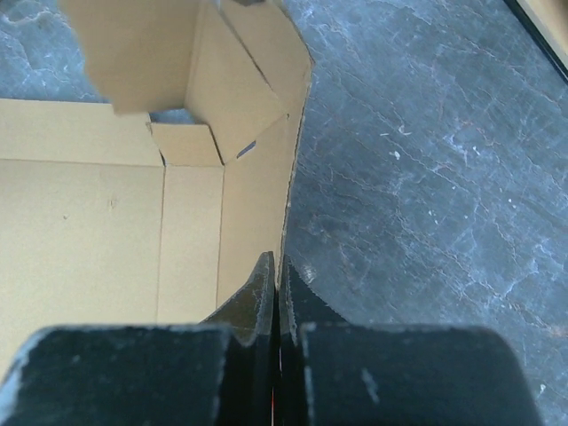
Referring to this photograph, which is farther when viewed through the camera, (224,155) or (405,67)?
(405,67)

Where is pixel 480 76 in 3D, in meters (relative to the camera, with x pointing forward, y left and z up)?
(0.328, -0.189, 0.131)

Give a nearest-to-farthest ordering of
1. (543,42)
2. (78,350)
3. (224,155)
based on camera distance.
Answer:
(78,350), (224,155), (543,42)

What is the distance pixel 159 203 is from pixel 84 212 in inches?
2.65

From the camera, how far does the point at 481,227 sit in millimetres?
331

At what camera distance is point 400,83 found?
33.0cm

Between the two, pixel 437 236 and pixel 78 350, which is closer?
pixel 78 350

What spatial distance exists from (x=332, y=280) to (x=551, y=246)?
0.213 metres

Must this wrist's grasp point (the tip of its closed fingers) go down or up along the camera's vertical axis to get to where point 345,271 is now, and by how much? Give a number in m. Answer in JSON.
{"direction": "down", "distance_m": 0.035}

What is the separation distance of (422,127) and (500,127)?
0.074 meters

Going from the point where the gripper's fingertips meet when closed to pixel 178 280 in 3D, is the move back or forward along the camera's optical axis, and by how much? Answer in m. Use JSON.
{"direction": "forward", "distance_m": 0.164}

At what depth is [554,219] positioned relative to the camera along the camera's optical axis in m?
0.329

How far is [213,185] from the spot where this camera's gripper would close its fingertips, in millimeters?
184

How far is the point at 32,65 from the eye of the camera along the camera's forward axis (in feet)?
1.112

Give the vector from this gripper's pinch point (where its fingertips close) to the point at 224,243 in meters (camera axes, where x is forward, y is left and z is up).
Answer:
(0.157, 0.049, -0.005)

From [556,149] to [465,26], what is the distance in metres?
0.146

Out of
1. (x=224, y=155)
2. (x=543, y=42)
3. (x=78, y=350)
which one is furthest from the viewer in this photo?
(x=543, y=42)

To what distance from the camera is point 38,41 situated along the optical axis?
1.110 ft

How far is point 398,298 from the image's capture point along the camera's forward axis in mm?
335

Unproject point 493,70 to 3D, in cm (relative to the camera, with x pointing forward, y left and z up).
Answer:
(32.7, -20.1, 13.7)

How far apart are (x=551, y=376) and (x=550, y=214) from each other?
157 mm

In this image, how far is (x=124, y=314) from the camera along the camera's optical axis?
31.1 centimetres

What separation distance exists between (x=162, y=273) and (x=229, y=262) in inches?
2.57

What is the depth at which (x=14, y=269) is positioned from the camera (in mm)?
309

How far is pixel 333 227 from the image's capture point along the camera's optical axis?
0.335m

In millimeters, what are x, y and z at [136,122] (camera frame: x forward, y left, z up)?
(313, 132, 82)
